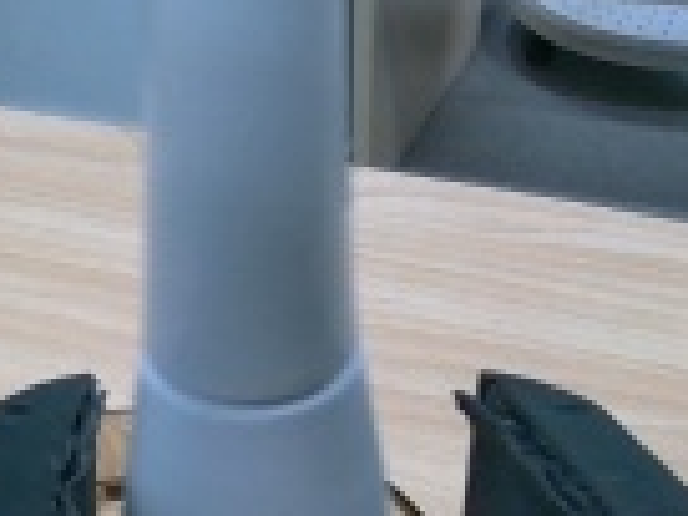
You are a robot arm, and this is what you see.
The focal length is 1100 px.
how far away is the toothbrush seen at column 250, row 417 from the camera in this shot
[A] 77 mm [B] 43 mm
A
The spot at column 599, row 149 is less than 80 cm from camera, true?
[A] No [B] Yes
A
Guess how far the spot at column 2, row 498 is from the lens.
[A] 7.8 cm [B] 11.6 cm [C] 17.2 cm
A
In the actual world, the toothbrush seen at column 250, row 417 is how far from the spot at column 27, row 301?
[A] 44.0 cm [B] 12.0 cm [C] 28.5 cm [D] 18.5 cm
C
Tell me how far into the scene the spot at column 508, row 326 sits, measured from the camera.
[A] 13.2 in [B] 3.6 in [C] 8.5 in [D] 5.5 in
A
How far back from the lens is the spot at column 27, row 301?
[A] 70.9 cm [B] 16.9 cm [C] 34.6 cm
C
